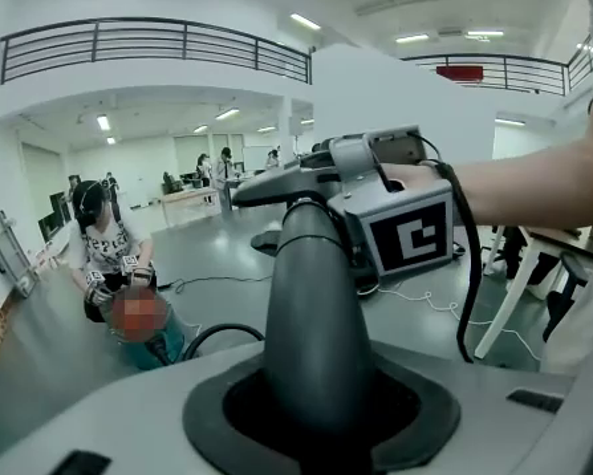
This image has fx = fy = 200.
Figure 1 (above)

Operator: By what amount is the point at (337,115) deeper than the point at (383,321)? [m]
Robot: Approx. 2.87 m.
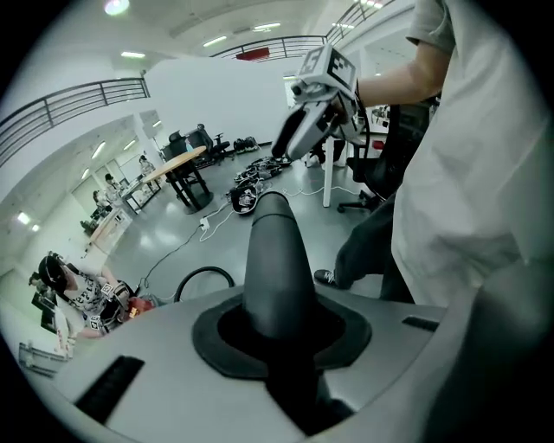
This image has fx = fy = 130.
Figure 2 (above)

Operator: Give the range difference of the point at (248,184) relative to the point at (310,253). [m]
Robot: Approx. 0.92 m.
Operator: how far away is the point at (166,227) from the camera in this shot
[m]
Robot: Approx. 1.66 m.
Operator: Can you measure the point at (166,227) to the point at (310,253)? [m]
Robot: Approx. 2.06 m.
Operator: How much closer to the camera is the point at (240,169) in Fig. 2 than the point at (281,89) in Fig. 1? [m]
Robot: 1.26 m.
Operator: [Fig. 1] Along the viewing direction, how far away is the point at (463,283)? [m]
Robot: Approx. 1.38 m.
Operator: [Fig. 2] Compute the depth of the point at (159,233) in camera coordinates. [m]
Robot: Approx. 1.60 m.
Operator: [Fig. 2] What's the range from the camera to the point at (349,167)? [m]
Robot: Approx. 1.94 m.
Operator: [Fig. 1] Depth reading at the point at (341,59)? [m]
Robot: Approx. 3.51 m.
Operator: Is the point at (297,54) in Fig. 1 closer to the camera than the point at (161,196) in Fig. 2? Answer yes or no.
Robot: No.
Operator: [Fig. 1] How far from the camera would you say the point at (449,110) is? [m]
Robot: Approx. 2.60 m.
